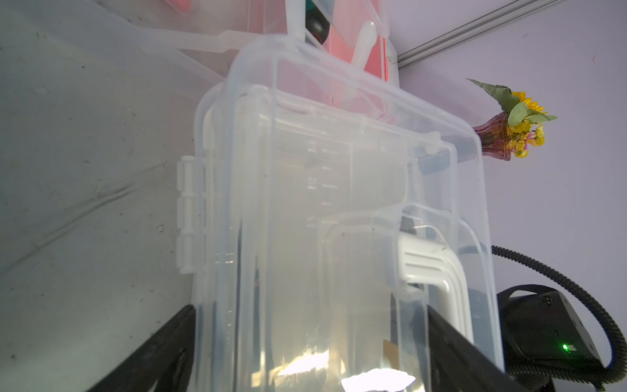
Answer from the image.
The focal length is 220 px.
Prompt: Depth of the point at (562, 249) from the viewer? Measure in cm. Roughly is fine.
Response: Approximately 51cm

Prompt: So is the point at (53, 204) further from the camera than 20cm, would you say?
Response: No

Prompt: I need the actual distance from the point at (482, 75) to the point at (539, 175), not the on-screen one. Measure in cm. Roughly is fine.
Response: Approximately 28cm

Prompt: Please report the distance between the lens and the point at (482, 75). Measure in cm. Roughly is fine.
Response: Approximately 60cm

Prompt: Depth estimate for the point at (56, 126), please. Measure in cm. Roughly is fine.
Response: Approximately 10cm

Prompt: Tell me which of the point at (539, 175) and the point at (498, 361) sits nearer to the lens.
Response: The point at (498, 361)

